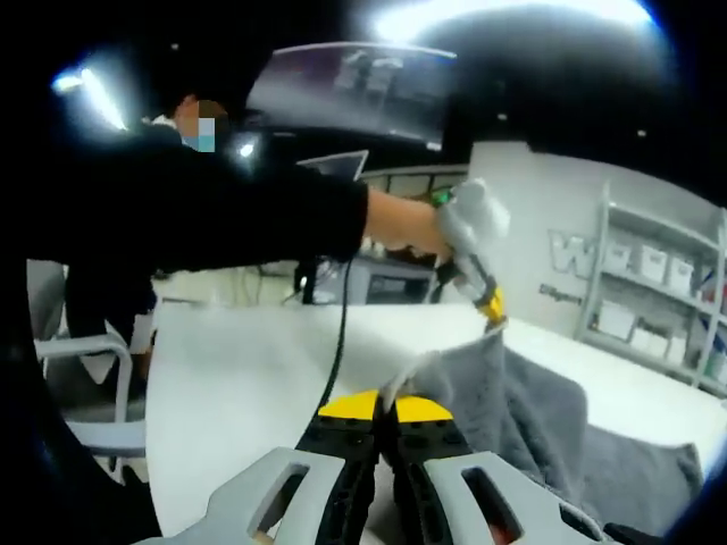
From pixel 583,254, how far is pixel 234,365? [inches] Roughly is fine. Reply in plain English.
As the crow flies, pixel 583,254 to pixel 234,365 is 112 inches.
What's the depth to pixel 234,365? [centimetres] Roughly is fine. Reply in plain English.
Looking through the camera, pixel 234,365 is about 24 centimetres away.
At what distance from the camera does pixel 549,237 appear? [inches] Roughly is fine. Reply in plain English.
Pixel 549,237 is at a depth of 83 inches.
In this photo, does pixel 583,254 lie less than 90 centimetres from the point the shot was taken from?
no
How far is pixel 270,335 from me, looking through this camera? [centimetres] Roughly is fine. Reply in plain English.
The distance between the lens and pixel 270,335 is 34 centimetres.
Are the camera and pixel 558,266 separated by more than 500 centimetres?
no
